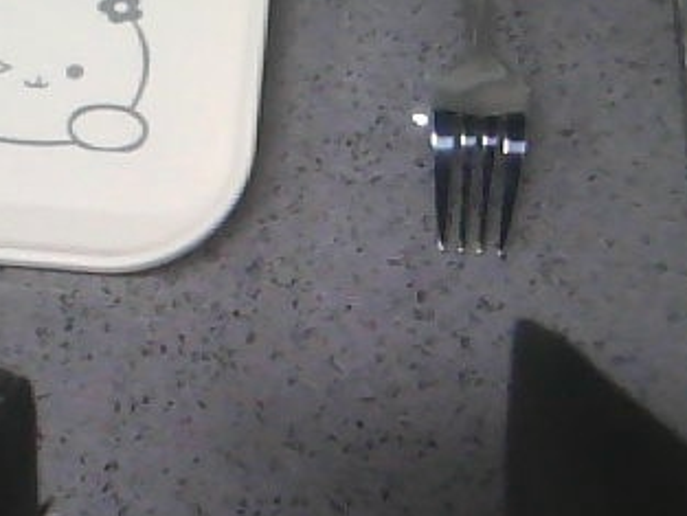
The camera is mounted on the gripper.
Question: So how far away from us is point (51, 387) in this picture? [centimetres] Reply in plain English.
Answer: Measured from the camera, point (51, 387) is 25.4 cm away.

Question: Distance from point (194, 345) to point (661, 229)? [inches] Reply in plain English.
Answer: In the real scene, point (661, 229) and point (194, 345) are separated by 4.7 in, point to point.

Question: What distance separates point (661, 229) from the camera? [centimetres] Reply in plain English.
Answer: From the viewpoint of this photo, point (661, 229) is 27.8 cm away.

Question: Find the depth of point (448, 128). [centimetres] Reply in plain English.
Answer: Point (448, 128) lies at roughly 28.0 cm from the camera.

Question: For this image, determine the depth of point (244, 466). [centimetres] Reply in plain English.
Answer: Point (244, 466) is at a depth of 25.2 cm.

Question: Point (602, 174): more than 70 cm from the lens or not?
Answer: no

